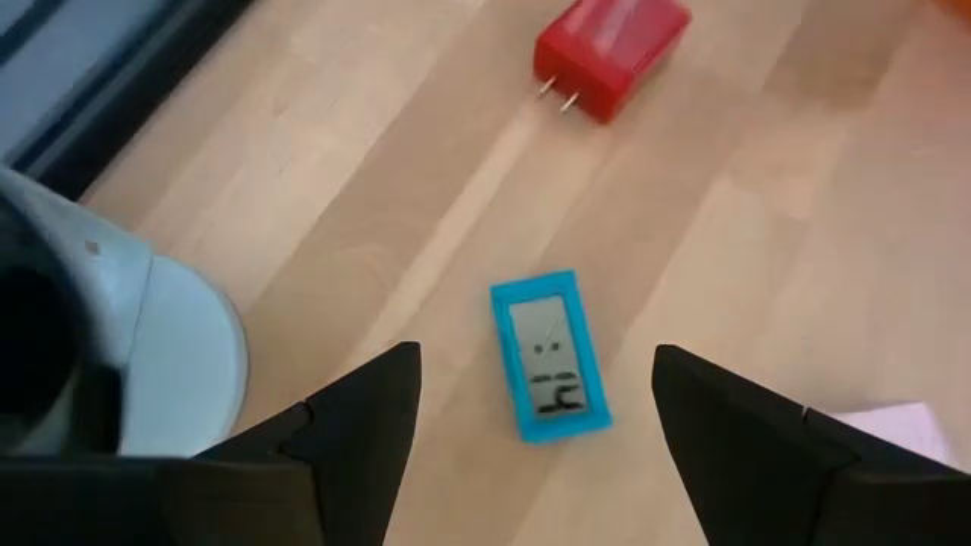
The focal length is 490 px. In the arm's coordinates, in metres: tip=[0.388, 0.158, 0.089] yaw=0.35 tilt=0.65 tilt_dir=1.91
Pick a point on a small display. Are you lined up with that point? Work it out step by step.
Small display: pixel (549, 357)
Going straight down, the gripper lands at: (514, 391)
Offset right in the image ≈ 0.014 m
Offset up in the image ≈ 0.013 m
Image right, in the arm's axes = (cos(yaw), sin(yaw)) = (cos(0.35), sin(0.35)) = (0.939, 0.343)
Image up, in the arm's axes = (-sin(yaw), cos(yaw)) = (-0.343, 0.939)
Move = offset right × image right + offset up × image up = 0.014 × (0.939, 0.343) + 0.013 × (-0.343, 0.939) = (0.009, 0.017) m
Target = tip + move = (0.388, 0.158) + (0.009, 0.017) = (0.397, 0.175) m
Distance to move = √(0.009² + 0.017²) = 0.019 m
Lined up (within 0.02 m)? 0.019 < 0.02, so yes
